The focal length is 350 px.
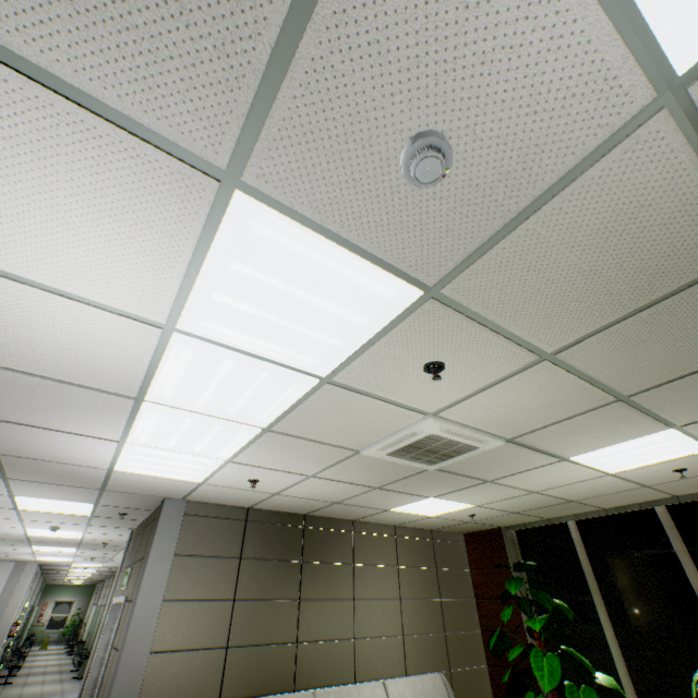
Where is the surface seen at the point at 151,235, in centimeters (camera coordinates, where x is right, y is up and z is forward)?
(-81, 47, 143)

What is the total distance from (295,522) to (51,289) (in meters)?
5.22

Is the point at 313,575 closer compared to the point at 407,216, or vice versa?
the point at 407,216

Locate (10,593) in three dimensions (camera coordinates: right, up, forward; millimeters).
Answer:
(-11098, -8024, 11438)

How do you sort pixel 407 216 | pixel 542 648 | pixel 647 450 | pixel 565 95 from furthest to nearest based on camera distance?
pixel 542 648, pixel 647 450, pixel 407 216, pixel 565 95

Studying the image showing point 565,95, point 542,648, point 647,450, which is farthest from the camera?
point 542,648

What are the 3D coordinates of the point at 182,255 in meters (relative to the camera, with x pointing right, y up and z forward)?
(-0.72, 0.41, 1.52)

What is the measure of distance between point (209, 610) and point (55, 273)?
4.86 m

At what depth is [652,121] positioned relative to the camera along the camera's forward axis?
1.11m

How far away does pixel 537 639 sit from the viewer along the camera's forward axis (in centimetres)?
541

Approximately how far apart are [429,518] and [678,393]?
4795 millimetres

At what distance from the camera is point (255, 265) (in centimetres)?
157

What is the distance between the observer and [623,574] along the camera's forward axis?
547cm

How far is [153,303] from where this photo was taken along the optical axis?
5.77 feet

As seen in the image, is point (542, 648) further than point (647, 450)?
Yes

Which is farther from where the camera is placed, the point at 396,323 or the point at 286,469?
the point at 286,469

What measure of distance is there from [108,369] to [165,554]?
142 inches

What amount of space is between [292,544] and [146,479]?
102 inches

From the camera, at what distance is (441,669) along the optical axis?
19.6 feet

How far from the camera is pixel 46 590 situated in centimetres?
2398

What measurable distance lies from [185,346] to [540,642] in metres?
6.86

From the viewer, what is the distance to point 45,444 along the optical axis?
10.8 feet

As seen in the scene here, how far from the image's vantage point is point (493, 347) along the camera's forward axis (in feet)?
6.84
